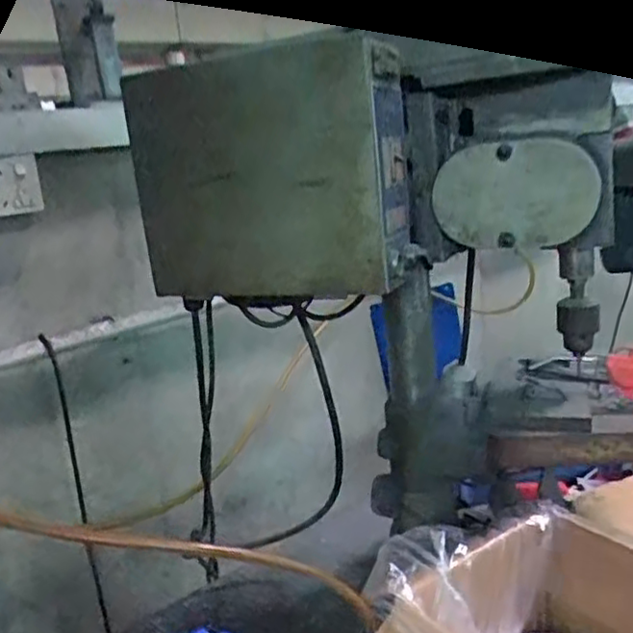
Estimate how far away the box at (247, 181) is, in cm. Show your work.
Edges: (133, 165), (405, 165)
Physical size: about 31.6 cm
Size in pixels = 405 - 133 = 272 px
Focal length: about 660 px
Depth = focal length * physical size / size in pixels = 660 * 31.6 / 272 = 76.7 cm
